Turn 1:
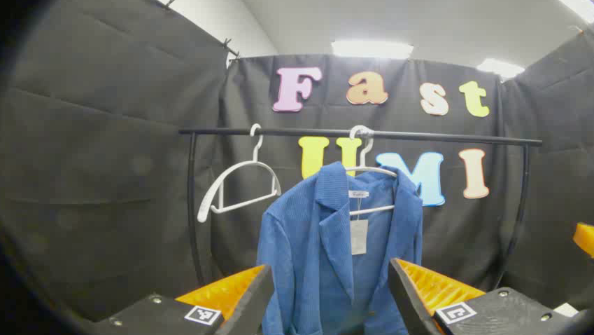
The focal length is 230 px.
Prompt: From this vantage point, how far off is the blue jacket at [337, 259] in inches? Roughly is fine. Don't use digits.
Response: fifteen inches

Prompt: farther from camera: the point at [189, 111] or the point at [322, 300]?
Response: the point at [189, 111]

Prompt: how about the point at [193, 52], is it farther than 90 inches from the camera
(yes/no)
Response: no

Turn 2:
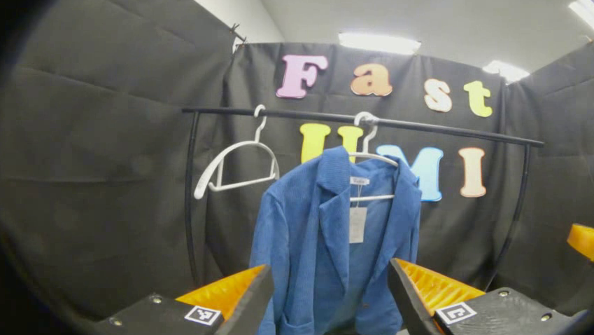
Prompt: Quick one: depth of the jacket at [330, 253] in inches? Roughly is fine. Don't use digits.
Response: fifteen inches

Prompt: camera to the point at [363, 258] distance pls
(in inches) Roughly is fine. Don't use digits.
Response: nineteen inches

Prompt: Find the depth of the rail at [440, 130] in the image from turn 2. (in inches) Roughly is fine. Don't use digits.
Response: sixteen inches

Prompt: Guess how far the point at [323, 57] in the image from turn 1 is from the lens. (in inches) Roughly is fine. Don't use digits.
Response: fifty-one inches

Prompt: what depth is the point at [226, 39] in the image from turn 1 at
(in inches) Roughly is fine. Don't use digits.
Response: fifty-five inches

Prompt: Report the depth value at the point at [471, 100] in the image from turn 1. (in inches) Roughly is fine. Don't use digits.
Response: thirty-eight inches

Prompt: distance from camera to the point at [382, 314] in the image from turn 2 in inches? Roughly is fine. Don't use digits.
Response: nineteen inches

